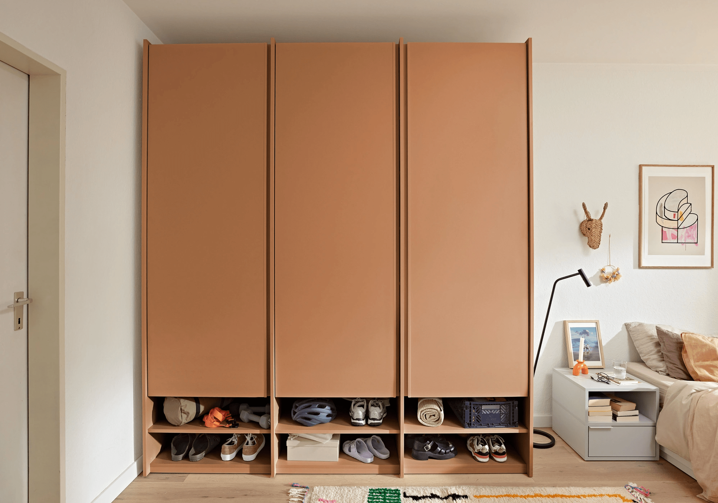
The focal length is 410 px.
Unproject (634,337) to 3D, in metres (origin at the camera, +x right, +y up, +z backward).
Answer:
(1.99, -0.62, -2.98)

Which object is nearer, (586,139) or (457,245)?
(457,245)

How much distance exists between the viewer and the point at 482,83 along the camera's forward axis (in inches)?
93.6

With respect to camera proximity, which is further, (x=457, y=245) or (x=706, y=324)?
(x=706, y=324)

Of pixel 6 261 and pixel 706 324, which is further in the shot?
pixel 706 324

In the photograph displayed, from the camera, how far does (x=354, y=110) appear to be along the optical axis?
93.6 inches

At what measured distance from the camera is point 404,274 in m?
2.37

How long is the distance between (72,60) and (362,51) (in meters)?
1.44

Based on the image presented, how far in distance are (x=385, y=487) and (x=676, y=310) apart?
2.47 metres

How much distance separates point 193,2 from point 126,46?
0.45 m

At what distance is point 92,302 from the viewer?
2.00m

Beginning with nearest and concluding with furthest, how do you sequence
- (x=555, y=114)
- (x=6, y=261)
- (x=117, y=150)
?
(x=6, y=261)
(x=117, y=150)
(x=555, y=114)

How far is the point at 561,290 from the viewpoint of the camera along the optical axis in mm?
3045

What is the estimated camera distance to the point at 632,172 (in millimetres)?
3023

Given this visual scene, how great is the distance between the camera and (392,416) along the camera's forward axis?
261 centimetres

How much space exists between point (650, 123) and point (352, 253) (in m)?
2.46

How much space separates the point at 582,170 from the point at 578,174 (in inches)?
1.5

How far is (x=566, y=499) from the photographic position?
7.03ft

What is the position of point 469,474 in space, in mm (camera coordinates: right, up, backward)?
(651, -1311, -2426)

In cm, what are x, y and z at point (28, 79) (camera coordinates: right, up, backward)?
(-141, 73, -176)

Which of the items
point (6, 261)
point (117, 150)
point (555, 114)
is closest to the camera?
point (6, 261)

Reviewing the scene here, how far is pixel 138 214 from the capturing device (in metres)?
2.42

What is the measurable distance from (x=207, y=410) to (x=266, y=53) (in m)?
2.18
